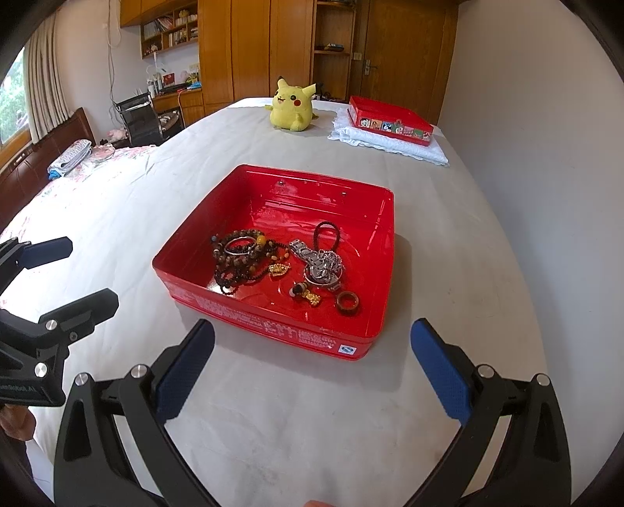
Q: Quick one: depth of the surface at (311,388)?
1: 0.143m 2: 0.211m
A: 2: 0.211m
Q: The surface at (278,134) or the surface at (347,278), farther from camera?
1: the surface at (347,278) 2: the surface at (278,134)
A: 2: the surface at (278,134)
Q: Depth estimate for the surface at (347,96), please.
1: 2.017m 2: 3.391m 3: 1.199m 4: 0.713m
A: 1: 2.017m
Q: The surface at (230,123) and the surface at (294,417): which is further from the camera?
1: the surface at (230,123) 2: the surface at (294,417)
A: 1: the surface at (230,123)
